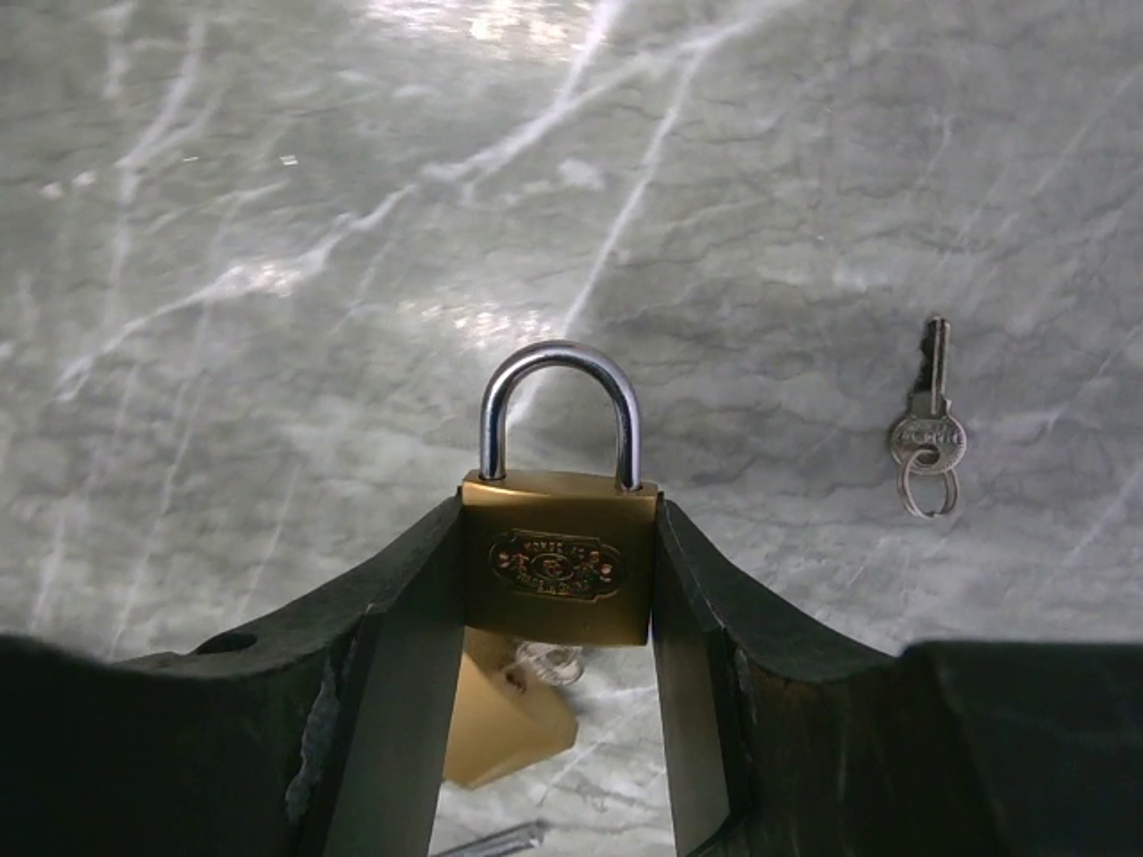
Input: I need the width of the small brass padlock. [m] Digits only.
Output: 0.037
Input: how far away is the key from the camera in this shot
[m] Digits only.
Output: 0.150
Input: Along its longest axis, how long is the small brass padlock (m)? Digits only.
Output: 0.059
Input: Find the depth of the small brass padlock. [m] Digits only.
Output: 0.136
